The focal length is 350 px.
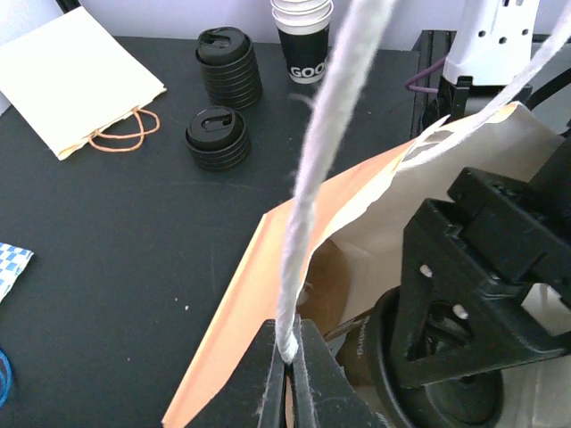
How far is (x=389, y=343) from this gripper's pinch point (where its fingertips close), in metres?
0.10

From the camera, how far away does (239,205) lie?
469 mm

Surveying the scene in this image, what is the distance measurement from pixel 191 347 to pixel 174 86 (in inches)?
17.67

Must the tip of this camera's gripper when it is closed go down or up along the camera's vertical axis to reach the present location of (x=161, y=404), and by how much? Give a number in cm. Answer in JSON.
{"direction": "down", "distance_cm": 15.8}

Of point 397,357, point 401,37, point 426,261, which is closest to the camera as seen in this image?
point 426,261

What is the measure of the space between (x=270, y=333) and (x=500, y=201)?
9.5 cm

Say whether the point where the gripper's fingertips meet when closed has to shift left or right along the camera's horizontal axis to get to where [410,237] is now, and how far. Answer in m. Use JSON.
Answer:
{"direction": "right", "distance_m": 0.052}

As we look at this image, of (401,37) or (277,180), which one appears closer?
(277,180)

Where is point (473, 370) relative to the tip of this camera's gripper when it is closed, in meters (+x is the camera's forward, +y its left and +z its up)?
(0.030, -0.067, -0.023)

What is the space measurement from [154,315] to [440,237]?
0.36m

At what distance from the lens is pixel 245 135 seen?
0.49 meters

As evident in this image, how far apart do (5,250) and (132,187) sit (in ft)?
0.59

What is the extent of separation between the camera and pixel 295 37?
0.51m

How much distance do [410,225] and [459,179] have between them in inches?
1.03

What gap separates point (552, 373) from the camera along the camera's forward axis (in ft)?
0.59

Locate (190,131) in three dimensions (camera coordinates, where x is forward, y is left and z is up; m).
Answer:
(0.477, 0.131, 0.116)

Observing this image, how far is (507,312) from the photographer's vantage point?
11.5cm

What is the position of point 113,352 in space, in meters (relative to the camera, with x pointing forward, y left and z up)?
(0.384, 0.191, -0.151)

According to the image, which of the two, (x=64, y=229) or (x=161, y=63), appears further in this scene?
(x=161, y=63)

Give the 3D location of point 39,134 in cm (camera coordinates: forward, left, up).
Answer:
(56.2, 40.1, 13.3)

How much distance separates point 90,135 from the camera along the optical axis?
0.56 meters

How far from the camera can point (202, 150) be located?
18.74 inches

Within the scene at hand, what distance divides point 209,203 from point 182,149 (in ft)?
0.38

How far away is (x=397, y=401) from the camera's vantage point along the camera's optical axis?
0.17 metres

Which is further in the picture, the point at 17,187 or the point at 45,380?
the point at 17,187

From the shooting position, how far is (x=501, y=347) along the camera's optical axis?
0.367 ft

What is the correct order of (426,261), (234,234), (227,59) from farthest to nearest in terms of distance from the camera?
(227,59)
(234,234)
(426,261)
